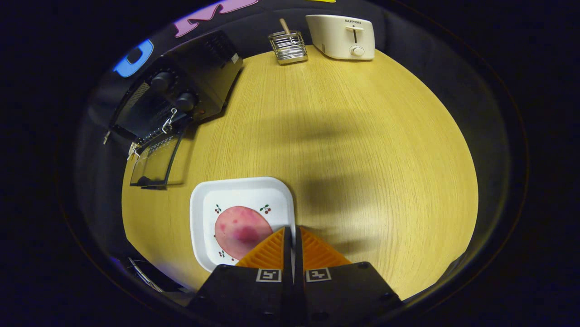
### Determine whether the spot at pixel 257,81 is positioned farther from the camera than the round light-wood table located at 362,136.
Yep.

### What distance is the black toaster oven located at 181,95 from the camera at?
Around 0.147 meters.

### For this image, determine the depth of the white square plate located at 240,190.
Around 0.183 meters.

